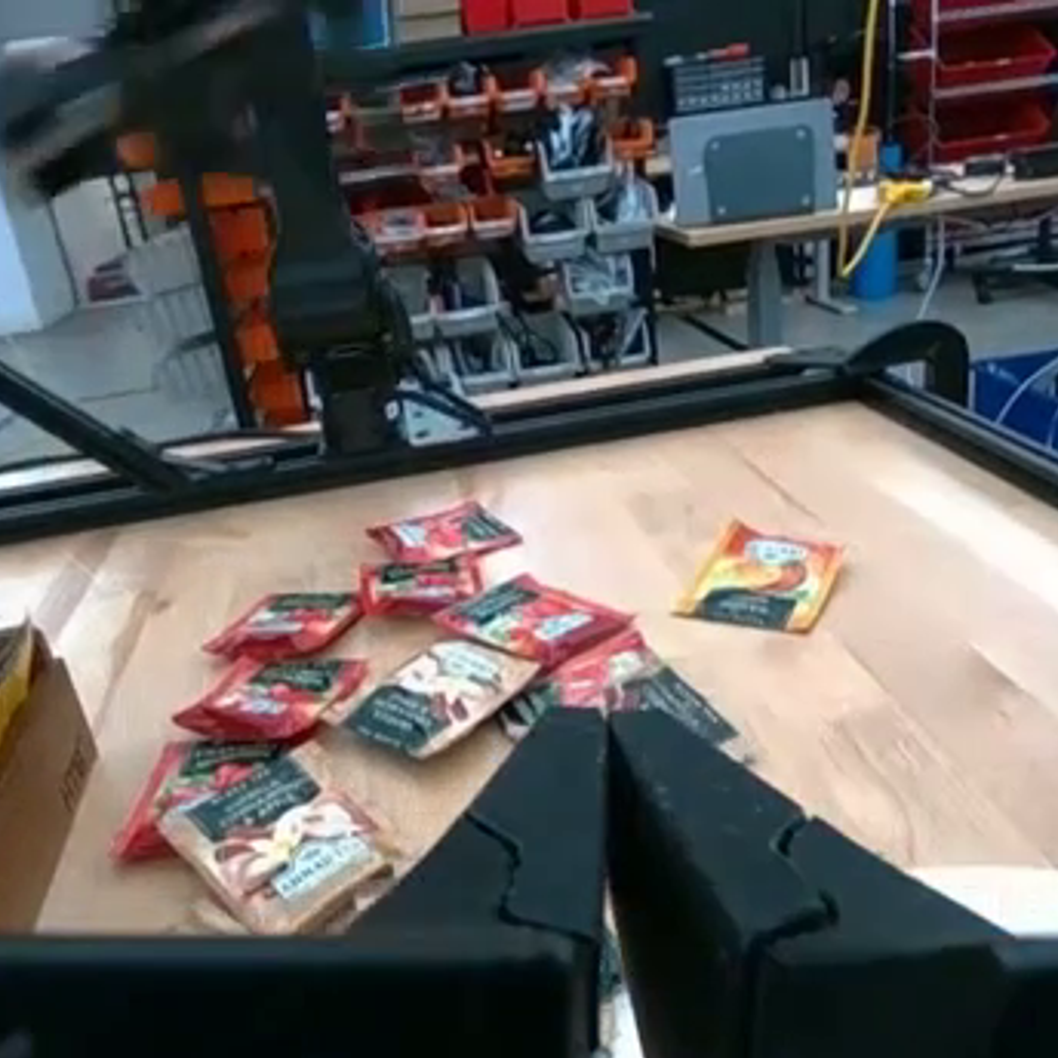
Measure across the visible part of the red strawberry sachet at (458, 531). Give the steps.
Actual size ~ 7.1 cm
Edges: (389, 550), (500, 521)
Size in the image = sqrt((500 - 389)**2 + (550 - 521)**2) = 115 px
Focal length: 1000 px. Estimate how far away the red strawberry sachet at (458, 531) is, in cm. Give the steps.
Distance = focal length * actual size / size in the image = 1000 * 7.1 / 115 = 61.7 cm
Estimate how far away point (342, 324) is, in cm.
64.8
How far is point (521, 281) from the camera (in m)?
2.30
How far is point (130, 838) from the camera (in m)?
0.36
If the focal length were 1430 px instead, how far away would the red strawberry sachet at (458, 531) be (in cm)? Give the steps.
Distance = focal length * actual size / size in the image = 1430 * 7.1 / 115 = 88.3 cm
